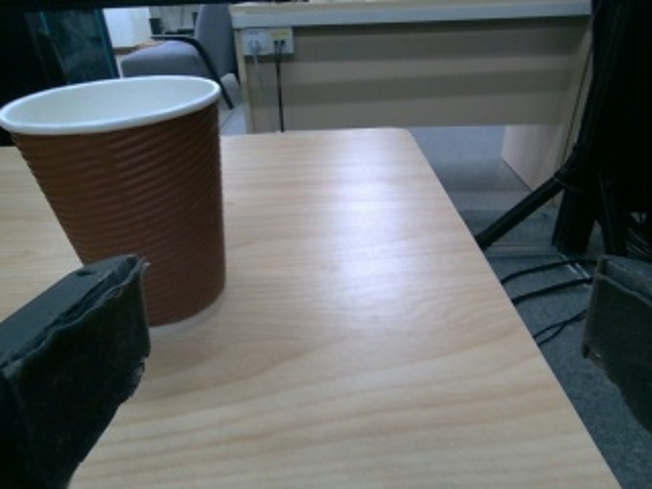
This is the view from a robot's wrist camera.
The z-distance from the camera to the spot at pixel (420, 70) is 153.8cm.
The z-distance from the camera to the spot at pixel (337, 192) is 36.0cm.
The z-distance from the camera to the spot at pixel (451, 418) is 17.2cm.
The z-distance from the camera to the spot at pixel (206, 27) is 317.4cm.
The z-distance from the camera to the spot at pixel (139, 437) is 17.1cm.
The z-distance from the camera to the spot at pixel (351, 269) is 26.3cm.
